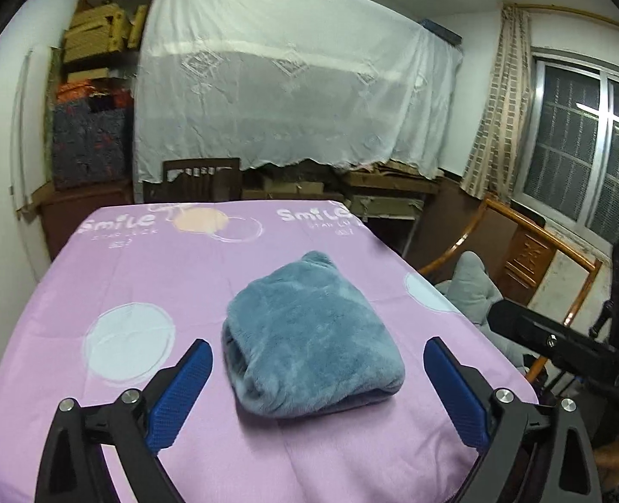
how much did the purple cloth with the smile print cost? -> can't tell from the photo.
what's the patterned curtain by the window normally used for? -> it's for covering the window to block light or give privacy.
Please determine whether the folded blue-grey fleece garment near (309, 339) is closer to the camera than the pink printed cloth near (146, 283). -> yes
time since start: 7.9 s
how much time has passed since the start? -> 7.9 seconds
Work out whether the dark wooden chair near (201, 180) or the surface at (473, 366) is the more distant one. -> the dark wooden chair near (201, 180)
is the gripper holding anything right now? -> no, its jaws are open and not holding anything.
